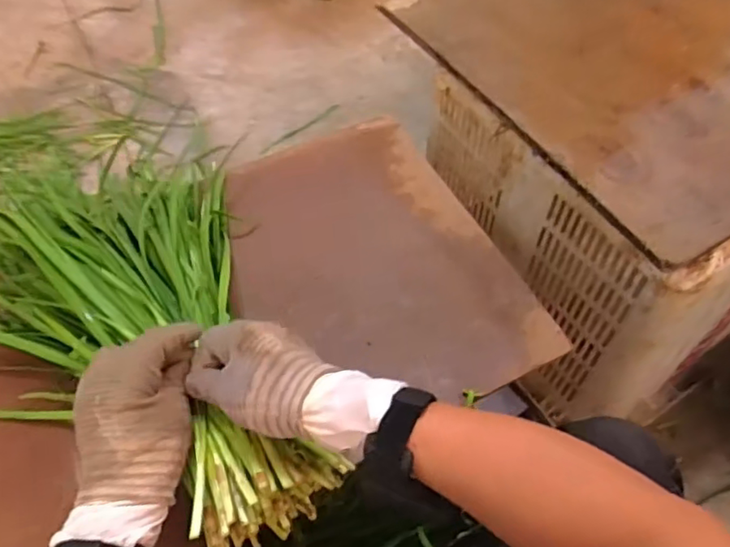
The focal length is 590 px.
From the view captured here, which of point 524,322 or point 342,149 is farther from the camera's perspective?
point 342,149

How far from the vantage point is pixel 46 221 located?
21.92 inches

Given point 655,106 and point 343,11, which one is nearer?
point 655,106

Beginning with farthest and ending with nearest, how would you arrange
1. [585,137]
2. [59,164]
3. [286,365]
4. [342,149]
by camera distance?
[59,164]
[342,149]
[585,137]
[286,365]

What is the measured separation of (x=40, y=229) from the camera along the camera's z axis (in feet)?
1.783

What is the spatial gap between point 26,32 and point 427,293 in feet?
4.220

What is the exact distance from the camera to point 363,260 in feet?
2.045

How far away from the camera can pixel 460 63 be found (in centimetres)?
66.0

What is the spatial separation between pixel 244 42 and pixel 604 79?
0.943 metres

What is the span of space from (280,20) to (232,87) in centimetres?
23.7

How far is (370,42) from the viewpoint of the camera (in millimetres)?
1313

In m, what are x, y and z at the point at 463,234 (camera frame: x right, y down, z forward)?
(0.106, -0.038, 0.629)

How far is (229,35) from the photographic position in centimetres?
136.7

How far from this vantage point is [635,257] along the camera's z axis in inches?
20.96

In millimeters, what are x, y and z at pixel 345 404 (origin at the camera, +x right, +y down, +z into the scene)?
(-11, 84, 367)

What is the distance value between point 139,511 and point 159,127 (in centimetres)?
96.7

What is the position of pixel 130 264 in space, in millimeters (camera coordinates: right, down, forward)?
(-207, -5, 547)

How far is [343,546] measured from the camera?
599 mm

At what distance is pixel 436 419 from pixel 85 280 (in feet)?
1.061

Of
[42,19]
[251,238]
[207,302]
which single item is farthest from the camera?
[42,19]

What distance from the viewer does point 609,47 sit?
62.3 centimetres

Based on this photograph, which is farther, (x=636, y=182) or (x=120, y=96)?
(x=120, y=96)

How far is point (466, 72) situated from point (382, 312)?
0.278 metres
